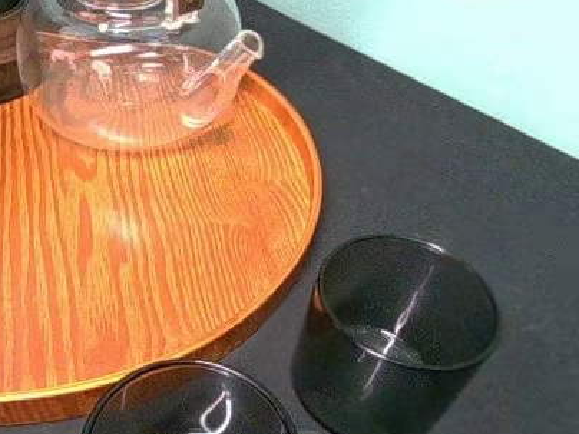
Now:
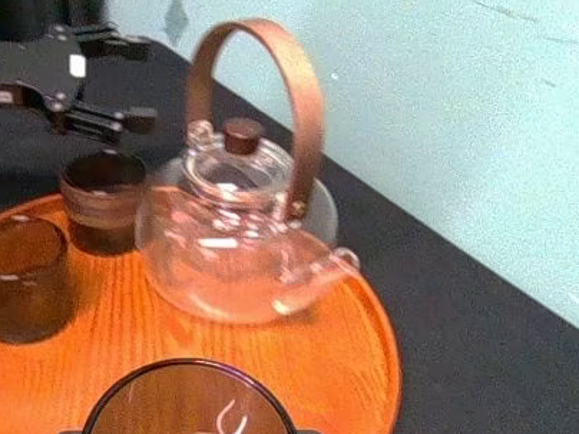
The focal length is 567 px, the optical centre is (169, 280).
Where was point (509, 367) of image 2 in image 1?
[433, 162]
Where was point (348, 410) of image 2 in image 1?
[272, 219]
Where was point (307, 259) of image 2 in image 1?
[209, 59]
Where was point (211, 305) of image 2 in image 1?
[113, 132]
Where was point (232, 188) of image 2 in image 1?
out of view
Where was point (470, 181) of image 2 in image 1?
out of view
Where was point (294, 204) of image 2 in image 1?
out of view
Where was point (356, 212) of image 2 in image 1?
[265, 37]
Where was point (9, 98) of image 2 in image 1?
out of view
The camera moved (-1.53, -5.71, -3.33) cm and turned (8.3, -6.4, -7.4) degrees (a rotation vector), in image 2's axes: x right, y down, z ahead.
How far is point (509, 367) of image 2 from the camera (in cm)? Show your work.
Same point in image 1: (433, 162)
Lens distortion: small
Corrected for the turn = (433, 162) rotated by (-8.3, 6.4, 7.4) degrees = (518, 281)
Disparity in y = 281 - 367 = -86 px
Pixels from centre = 281 - 280 = 1 px
Depth = (focal length * move down - pixels from centre * move ahead) / disparity = (567 * (-5.71) - 1 * (-3.33)) / (-86) = (-3237.57 - (-3.33)) / (-86) = -3234.24 / (-86) = 37.6 cm
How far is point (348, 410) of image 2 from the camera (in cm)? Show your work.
Same point in image 1: (272, 219)
Lens distortion: small
Corrected for the turn = (272, 219) rotated by (-8.3, 6.4, 7.4) degrees = (340, 319)
Disparity in y = 319 - 410 = -91 px
Pixels from centre = 319 - 280 = 39 px
Depth = (focal length * move down - pixels from centre * move ahead) / disparity = (567 * (-5.71) - 39 * (-3.33)) / (-91) = (-3237.57 - (-129.87)) / (-91) = -3107.7 / (-91) = 34.2 cm
